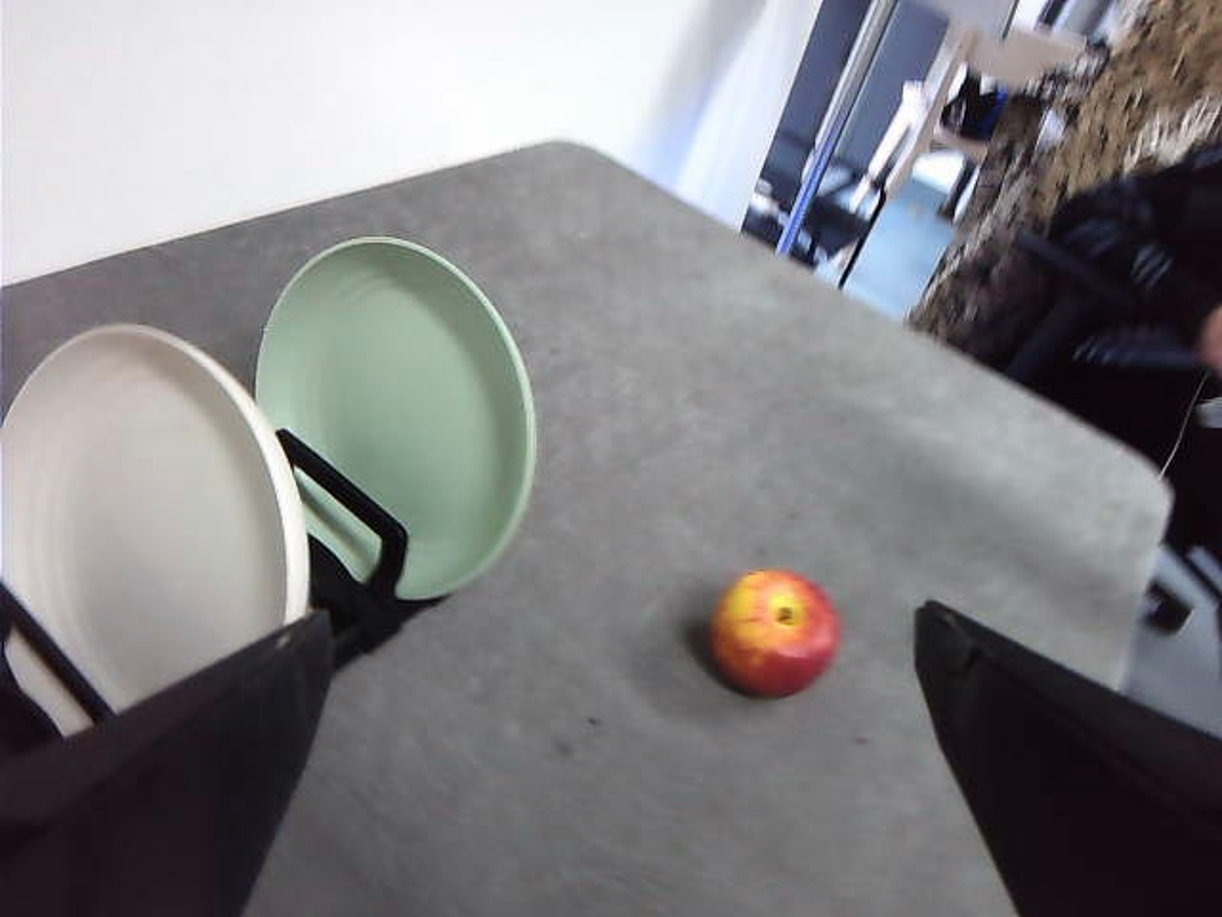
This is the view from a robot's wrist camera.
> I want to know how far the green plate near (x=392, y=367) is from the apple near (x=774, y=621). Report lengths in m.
approx. 0.265 meters
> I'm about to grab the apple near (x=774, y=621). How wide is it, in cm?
approx. 7.3 centimeters
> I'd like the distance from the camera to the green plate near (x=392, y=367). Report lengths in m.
approx. 0.502 meters
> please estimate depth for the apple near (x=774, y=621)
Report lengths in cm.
approx. 49.9 centimeters
